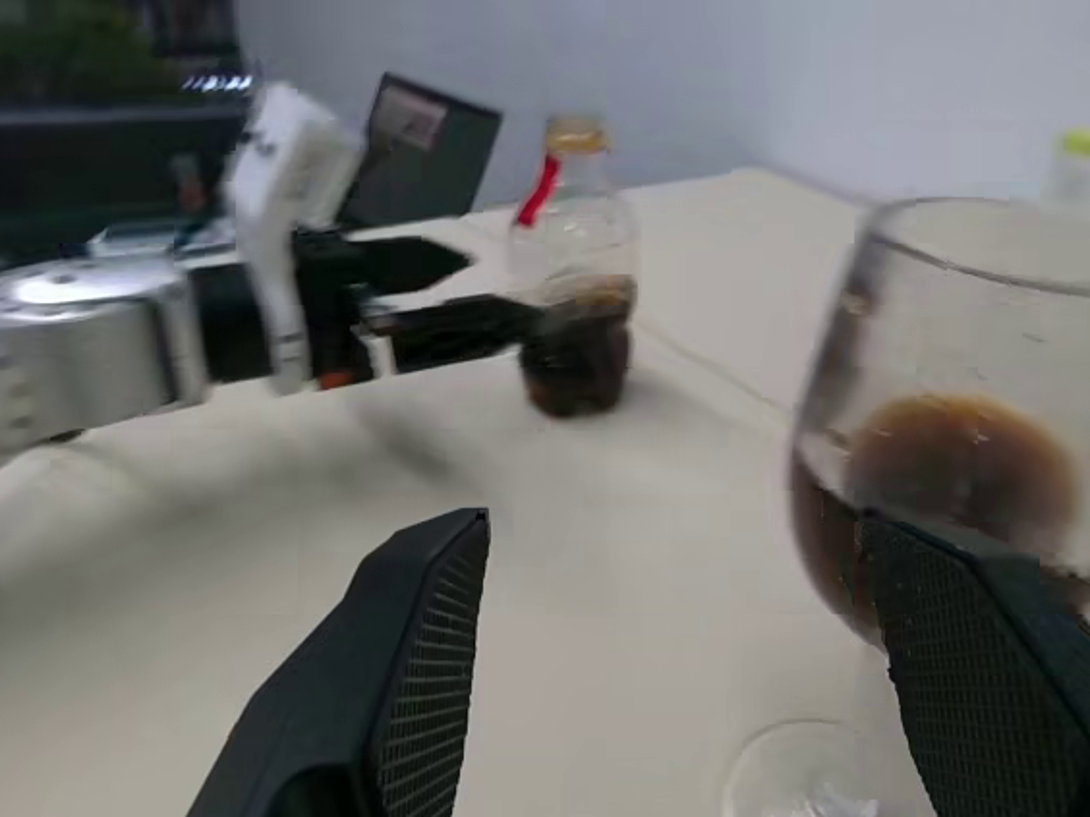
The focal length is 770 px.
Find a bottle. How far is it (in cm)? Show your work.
Location: (574, 236)
Opposite edges: (573, 116), (573, 414)
Span in pixels = 414 - 116 = 298 px
Real span: about 14.9 cm
Distance from the camera = focal length * real span / span in pixels = 770 * 14.9 / 298 = 38.5 cm
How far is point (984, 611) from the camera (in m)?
0.07
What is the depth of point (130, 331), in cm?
26.5
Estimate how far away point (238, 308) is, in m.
0.29
